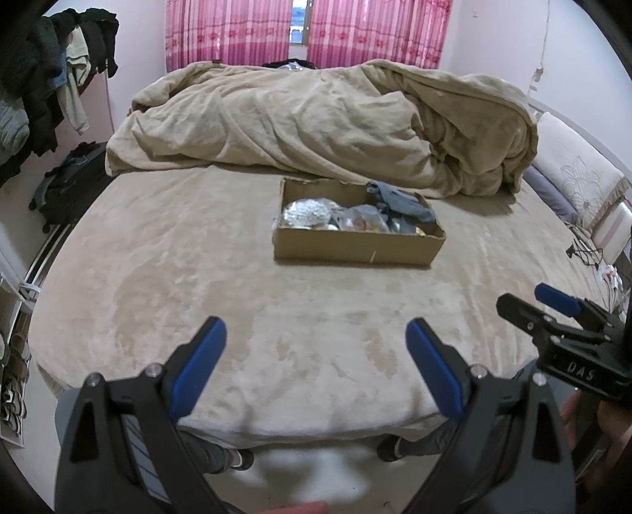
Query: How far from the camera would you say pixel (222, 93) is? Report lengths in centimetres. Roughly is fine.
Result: About 46 centimetres.
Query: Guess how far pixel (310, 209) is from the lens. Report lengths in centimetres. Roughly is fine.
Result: About 34 centimetres from the camera.
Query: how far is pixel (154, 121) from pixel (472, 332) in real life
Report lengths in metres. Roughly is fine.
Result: That's roughly 0.81 metres.
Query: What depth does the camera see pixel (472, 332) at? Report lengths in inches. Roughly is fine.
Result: It's roughly 12 inches from the lens.
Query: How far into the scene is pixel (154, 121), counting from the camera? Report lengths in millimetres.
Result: Depth: 446 millimetres.
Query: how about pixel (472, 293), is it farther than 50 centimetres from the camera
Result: No
